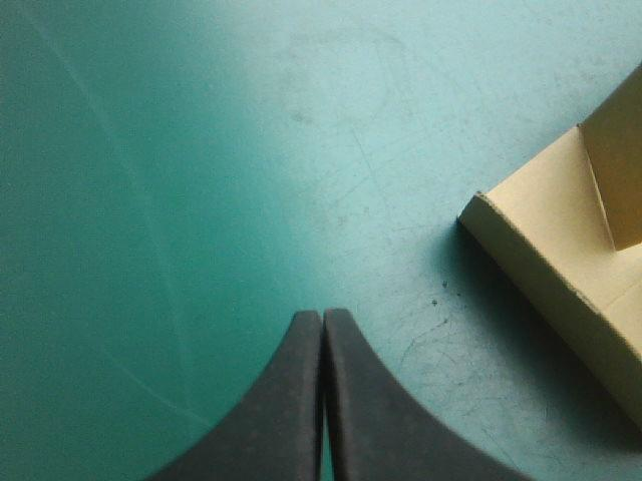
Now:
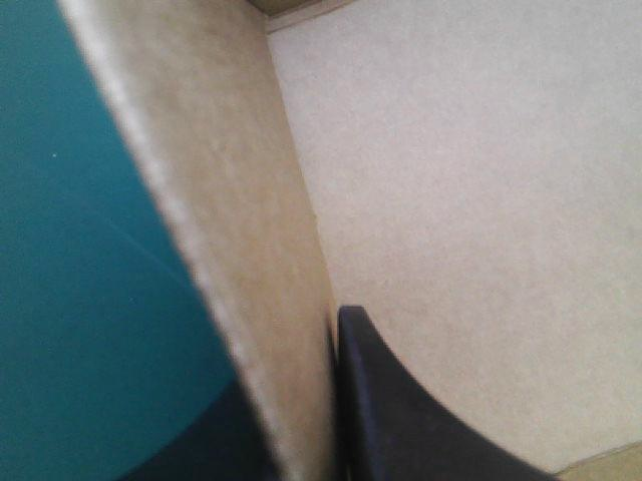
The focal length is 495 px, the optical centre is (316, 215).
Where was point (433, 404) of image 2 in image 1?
on the gripper
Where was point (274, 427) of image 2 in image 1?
on the gripper
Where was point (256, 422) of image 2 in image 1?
on the gripper
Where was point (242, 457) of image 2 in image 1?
on the gripper
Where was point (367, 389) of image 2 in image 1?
on the gripper
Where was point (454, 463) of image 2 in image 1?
on the gripper
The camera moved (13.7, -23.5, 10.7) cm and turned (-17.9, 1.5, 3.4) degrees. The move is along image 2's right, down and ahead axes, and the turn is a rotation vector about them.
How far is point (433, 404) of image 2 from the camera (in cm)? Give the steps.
Same point in image 1: it moves with the camera, so can't triangulate
Depth by eye ≈ 7.7 cm
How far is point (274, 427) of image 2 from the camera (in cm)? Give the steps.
Same point in image 1: it moves with the camera, so can't triangulate
Depth by eye ≈ 7.1 cm
